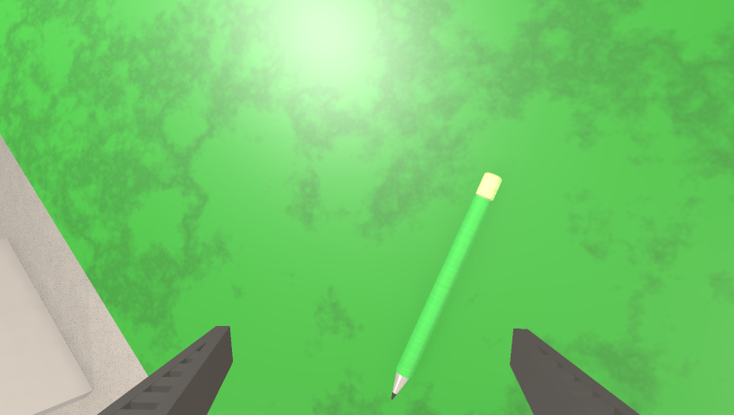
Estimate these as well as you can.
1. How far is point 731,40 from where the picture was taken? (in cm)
20.2 cm
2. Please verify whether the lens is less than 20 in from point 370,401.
yes
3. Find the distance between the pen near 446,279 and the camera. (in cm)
22.8 cm
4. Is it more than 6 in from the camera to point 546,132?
yes
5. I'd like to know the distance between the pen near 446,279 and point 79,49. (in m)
0.342 m
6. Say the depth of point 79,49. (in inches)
13.2 in
